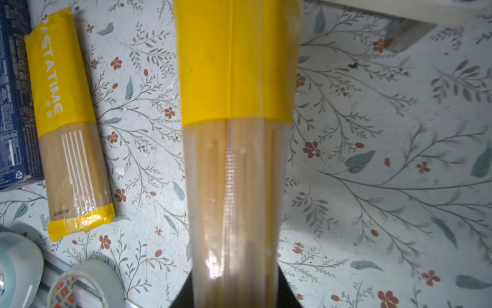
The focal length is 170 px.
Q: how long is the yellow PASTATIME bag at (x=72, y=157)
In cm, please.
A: 26.1
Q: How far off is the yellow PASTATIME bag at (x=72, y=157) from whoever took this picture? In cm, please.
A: 21.1
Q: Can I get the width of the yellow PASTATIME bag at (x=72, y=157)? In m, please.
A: 0.077
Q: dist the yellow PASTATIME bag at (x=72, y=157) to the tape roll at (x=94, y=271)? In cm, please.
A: 13.6
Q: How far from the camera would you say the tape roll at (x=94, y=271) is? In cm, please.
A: 21.6
